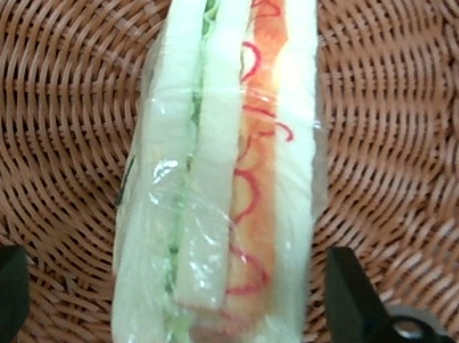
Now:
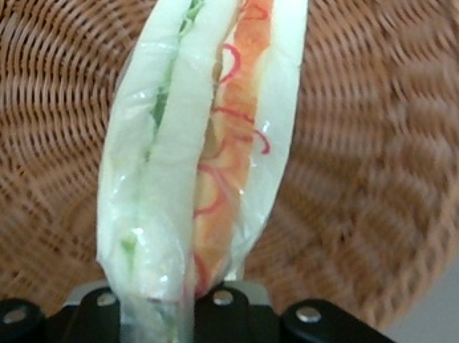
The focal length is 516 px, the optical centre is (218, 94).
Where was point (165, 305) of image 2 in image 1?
moved
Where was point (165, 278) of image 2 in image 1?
moved
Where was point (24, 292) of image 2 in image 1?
out of view
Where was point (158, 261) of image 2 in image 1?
moved
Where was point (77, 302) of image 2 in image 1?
on the gripper
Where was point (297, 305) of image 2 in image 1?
on the gripper
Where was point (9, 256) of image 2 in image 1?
out of view
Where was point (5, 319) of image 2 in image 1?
on the gripper
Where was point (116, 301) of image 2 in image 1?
on the gripper
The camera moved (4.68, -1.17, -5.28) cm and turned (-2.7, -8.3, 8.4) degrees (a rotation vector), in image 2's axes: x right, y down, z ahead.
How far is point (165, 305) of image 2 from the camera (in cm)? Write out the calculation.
In image 1: it moved, so can't triangulate
Depth ≈ 11.5 cm
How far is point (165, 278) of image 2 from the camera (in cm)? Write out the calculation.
In image 1: it moved, so can't triangulate
Depth ≈ 11.7 cm
